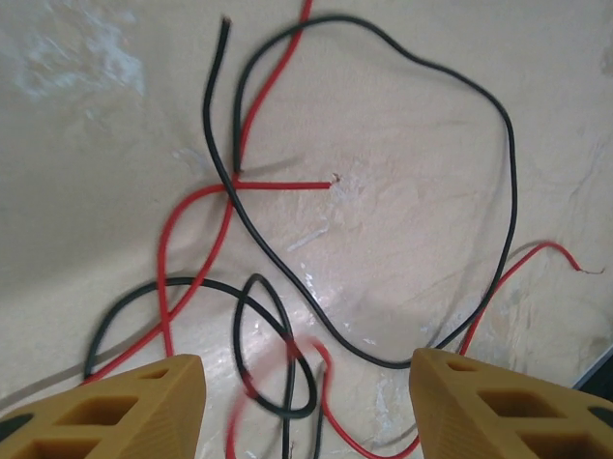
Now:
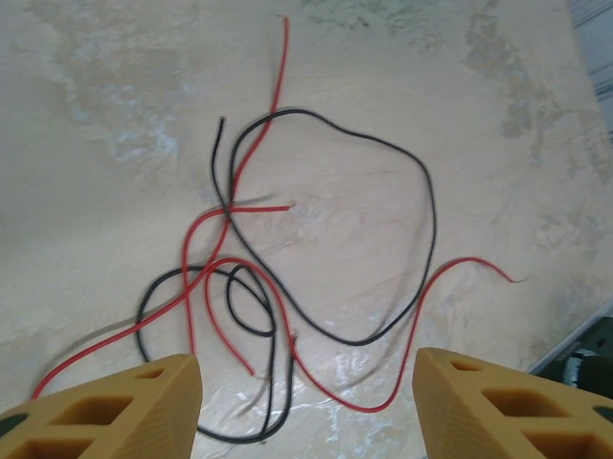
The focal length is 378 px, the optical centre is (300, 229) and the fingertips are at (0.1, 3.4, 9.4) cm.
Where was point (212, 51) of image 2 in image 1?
out of view
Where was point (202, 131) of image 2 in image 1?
[185, 45]
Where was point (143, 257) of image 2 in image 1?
[92, 265]
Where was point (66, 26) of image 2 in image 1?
out of view
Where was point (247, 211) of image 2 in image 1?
[261, 187]
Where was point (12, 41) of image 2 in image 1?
out of view
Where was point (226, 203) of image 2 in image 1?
[229, 173]
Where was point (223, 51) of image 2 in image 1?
out of view
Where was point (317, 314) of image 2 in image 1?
[354, 331]
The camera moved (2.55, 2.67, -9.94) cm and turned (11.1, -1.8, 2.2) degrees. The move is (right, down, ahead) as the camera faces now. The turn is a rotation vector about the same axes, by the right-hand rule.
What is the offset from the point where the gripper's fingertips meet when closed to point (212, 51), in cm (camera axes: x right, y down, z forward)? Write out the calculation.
Same point in image 1: out of view, so can't triangulate
Estimated depth ≈ 27.5 cm
Right of the camera ≈ -6.5 cm
Down from the camera ≈ -13.1 cm
Offset = (right, down, depth) - fingertips = (-6.5, -13.1, 27.5) - (0.1, 3.4, 9.4) = (-6.6, -16.5, 18.1) cm
Between the fingers? no
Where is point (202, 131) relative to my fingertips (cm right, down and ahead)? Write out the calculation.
Same point in image 1: (185, 45)
Lens distortion: small
Without the rotation = (185, 45) rotated by (-11.1, 1.8, -2.2) degrees = (200, 134)
Parallax in y = 134 - 131 = 3 px, too small to triangulate
Estimated depth ≈ 26.4 cm
Right of the camera = (x - centre x) * depth / focal length = (202 - 300) * 26.4 / 378 = -6.8 cm
Down from the camera = (y - centre y) * depth / focal length = (131 - 229) * 26.4 / 378 = -6.8 cm
Offset = (right, down, depth) - fingertips = (-6.8, -6.8, 26.4) - (0.1, 3.4, 9.4) = (-6.9, -10.2, 17.0) cm
Between the fingers? no
